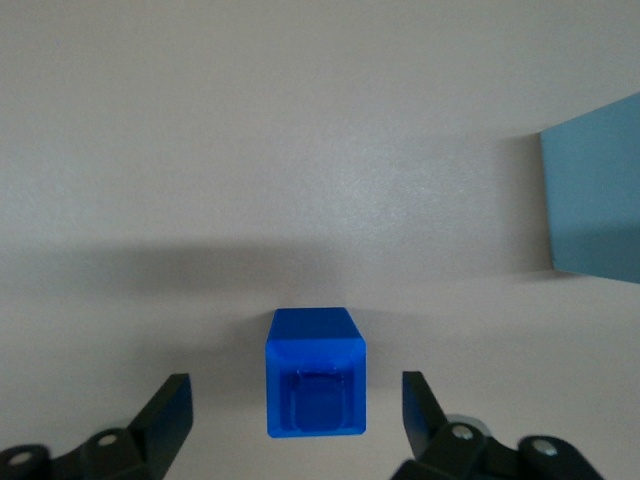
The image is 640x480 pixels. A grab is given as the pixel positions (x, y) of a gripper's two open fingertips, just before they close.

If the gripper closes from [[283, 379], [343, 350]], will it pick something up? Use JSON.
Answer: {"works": false, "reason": "too_narrow"}

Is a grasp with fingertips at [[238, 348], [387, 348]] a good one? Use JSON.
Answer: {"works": true}

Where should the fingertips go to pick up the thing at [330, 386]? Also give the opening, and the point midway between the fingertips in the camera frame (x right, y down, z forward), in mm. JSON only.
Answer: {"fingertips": [[247, 367], [379, 363]], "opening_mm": 66, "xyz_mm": [-5, 63, 192]}

